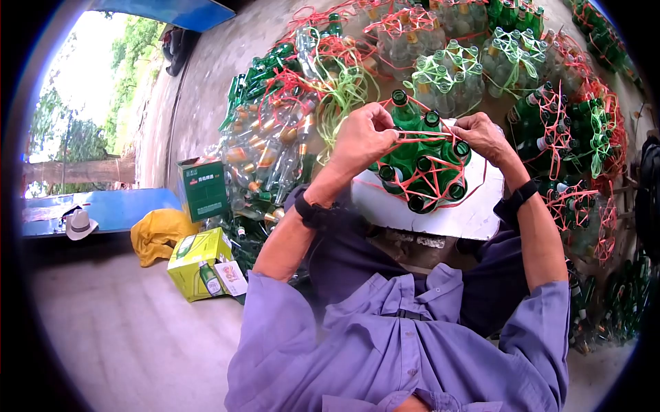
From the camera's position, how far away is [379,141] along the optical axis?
0.879 feet

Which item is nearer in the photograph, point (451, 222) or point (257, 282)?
point (257, 282)

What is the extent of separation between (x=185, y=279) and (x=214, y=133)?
1097 mm

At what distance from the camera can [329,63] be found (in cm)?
84.6

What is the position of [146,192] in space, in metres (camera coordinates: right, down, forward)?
(-2.632, -0.182, 1.881)

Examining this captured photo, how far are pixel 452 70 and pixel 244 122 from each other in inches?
38.24

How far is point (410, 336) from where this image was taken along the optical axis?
0.942 ft

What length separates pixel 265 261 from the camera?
1.014 ft

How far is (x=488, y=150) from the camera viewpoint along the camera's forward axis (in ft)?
0.898

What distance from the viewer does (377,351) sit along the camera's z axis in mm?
254

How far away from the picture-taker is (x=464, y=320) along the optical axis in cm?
34.8

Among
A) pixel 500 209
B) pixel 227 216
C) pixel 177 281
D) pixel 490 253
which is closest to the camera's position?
pixel 500 209

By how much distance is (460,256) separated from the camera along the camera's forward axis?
696 mm

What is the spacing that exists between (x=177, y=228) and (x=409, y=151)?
139.9 centimetres

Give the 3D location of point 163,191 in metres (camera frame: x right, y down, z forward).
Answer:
(-2.168, -0.182, 1.845)

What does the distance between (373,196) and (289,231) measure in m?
0.374

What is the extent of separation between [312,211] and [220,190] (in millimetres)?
836

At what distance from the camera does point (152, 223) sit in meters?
0.924

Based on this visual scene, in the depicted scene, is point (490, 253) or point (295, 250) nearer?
point (295, 250)

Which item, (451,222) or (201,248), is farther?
(201,248)

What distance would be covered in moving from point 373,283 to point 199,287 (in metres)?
0.805

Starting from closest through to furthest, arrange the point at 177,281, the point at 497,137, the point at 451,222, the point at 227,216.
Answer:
the point at 497,137
the point at 451,222
the point at 177,281
the point at 227,216

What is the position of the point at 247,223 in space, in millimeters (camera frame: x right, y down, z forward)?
(-477, 86, 972)
